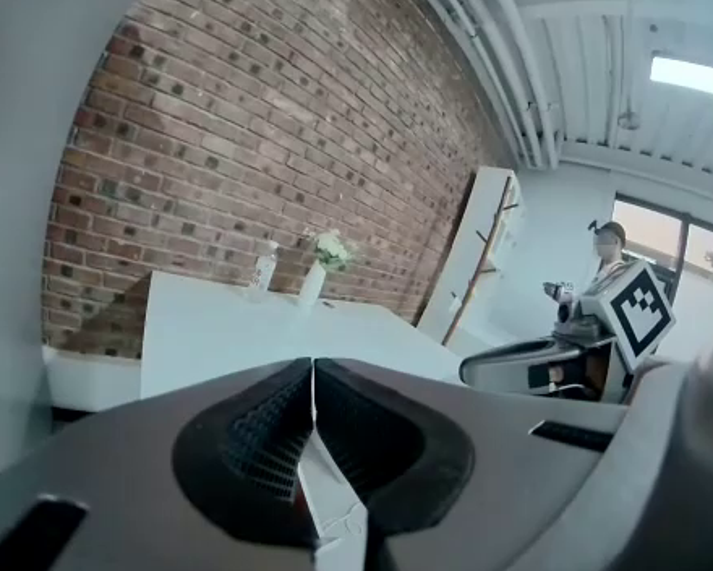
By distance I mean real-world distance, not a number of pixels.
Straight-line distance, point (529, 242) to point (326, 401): 115 in.
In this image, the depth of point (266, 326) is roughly 28 in.
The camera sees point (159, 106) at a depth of 17 in.
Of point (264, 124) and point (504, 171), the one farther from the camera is point (504, 171).
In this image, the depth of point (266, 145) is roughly 28 in.
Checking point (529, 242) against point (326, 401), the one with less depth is point (326, 401).
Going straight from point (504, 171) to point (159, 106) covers 79 in.
